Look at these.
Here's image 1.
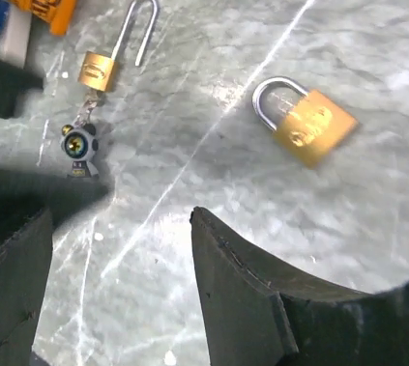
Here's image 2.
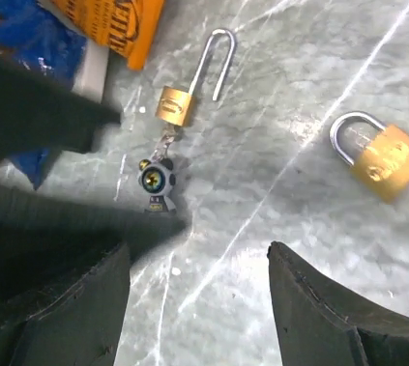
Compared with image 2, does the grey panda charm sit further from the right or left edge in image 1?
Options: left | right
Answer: right
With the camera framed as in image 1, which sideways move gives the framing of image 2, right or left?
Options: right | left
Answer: left
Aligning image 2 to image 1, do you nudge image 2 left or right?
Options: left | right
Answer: left
